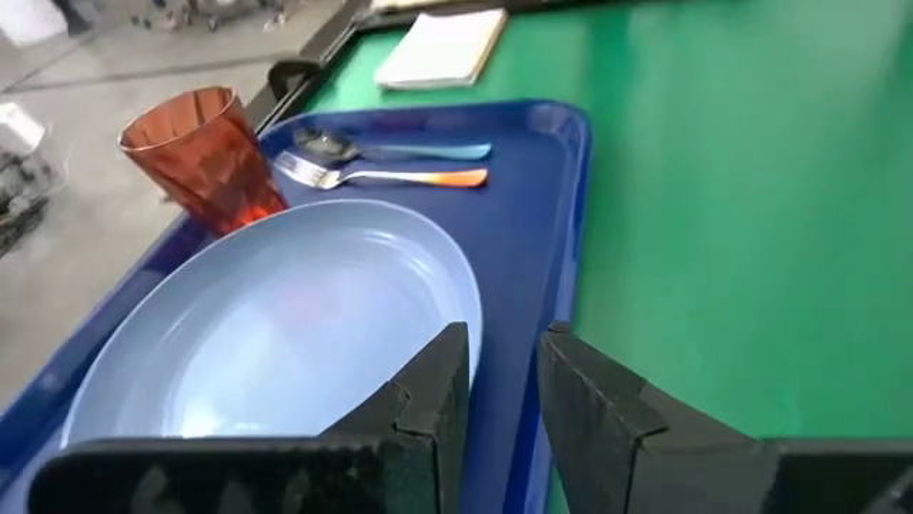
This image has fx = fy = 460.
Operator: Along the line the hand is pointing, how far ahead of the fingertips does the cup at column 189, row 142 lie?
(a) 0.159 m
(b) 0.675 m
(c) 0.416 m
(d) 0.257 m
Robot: (d)
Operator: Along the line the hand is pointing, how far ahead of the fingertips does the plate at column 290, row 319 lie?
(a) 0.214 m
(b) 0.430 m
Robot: (a)
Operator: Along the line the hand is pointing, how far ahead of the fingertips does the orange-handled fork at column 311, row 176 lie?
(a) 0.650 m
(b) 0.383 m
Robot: (b)
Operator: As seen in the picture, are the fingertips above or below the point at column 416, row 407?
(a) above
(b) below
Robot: (a)
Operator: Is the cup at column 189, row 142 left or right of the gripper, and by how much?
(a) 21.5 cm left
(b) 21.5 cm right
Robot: (a)
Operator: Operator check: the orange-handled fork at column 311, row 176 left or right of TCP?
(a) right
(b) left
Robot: (b)
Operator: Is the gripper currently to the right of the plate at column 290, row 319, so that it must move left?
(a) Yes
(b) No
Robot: (a)
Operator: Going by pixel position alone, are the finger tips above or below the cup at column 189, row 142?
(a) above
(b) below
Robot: (b)
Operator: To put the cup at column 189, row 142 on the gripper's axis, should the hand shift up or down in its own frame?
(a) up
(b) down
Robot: (a)
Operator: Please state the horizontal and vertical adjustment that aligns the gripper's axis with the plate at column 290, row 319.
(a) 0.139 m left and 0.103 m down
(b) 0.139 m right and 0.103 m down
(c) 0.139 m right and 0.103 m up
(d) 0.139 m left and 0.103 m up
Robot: (a)
